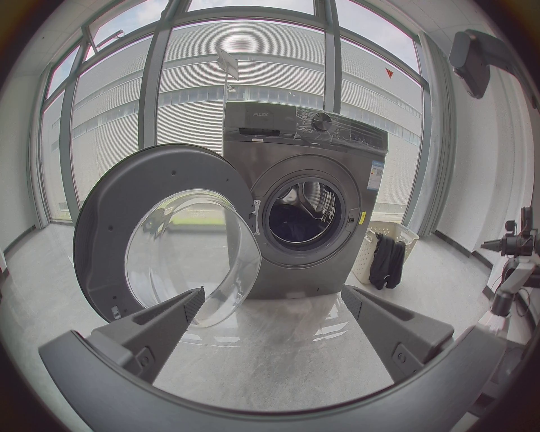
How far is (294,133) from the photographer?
1.286ft

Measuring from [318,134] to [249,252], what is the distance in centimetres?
39.3

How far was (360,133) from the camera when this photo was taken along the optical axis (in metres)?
0.403

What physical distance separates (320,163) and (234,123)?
29.2cm

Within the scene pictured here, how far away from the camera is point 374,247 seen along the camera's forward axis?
0.688 m

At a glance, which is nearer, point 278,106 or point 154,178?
point 154,178

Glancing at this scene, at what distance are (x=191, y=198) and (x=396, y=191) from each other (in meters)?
2.108

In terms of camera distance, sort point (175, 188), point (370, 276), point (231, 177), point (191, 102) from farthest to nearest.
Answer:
point (191, 102)
point (370, 276)
point (231, 177)
point (175, 188)

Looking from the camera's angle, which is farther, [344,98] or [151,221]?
[344,98]

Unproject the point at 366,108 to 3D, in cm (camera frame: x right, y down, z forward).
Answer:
(91.6, -101.0, 102.6)

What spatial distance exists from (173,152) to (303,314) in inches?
31.00

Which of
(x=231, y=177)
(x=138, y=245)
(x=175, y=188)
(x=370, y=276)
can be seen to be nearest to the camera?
(x=138, y=245)

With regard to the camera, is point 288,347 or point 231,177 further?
point 288,347

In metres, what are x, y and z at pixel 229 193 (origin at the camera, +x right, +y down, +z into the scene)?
(-0.095, -0.052, 0.335)

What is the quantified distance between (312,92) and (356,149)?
3.005ft

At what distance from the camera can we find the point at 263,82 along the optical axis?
0.873 metres

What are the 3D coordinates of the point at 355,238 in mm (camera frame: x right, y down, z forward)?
(370, 99, 574)

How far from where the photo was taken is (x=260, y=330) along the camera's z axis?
534 mm

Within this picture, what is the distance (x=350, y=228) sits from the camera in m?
0.556

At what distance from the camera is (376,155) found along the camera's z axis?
43.8 centimetres

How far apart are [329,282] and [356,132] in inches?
26.63

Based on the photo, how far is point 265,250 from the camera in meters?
0.563

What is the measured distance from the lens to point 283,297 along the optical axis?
0.681 meters
